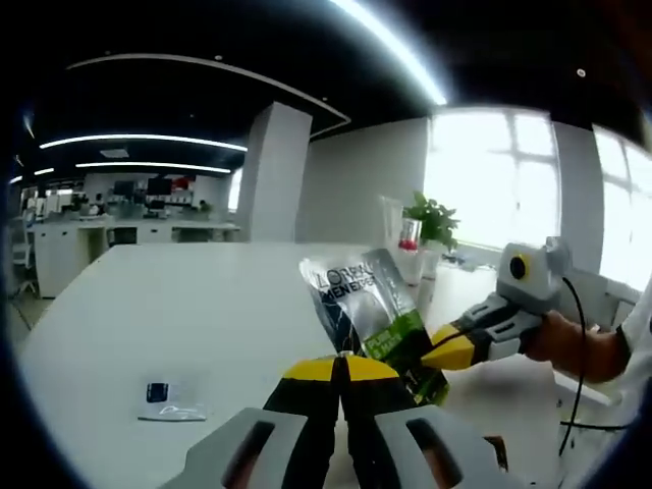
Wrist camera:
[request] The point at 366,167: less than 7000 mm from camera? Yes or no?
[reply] Yes.
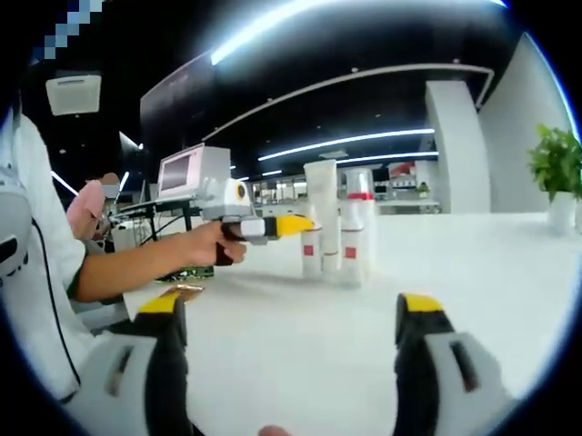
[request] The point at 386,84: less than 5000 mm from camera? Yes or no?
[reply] Yes.
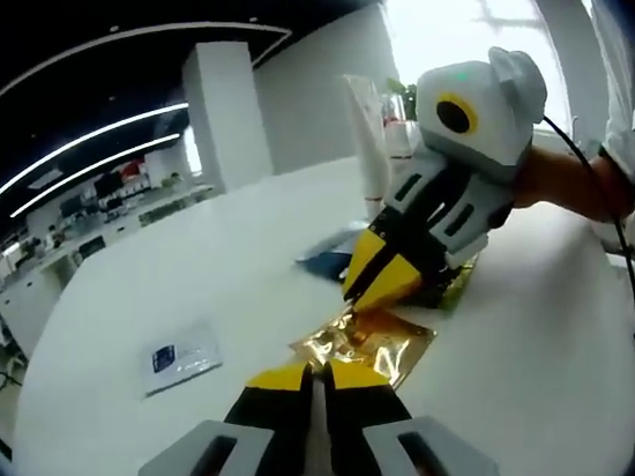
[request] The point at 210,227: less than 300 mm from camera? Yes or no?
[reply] No.
